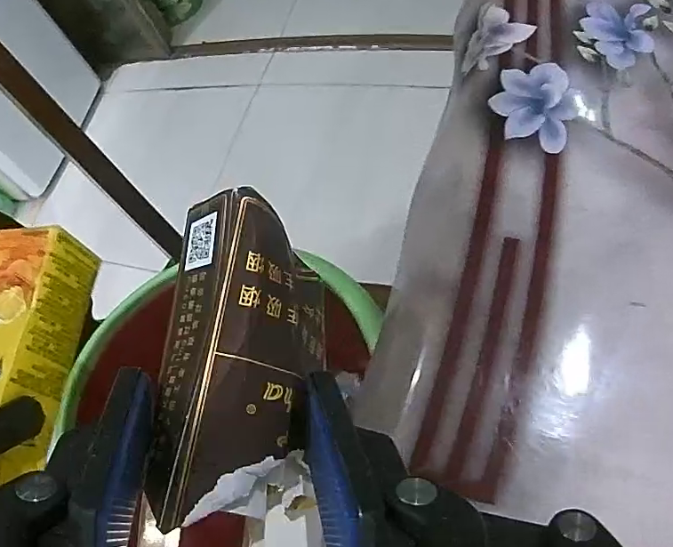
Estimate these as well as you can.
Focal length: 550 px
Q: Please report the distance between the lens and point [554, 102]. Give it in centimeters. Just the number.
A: 29.1
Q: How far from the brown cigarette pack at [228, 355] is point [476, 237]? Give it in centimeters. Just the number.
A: 18.6
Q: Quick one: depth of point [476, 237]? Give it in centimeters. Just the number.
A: 26.8
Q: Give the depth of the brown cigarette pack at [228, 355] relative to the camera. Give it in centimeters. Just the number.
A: 11.0
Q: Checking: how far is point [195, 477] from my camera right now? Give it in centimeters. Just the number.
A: 9.8
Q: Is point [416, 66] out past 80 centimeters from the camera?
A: Yes.
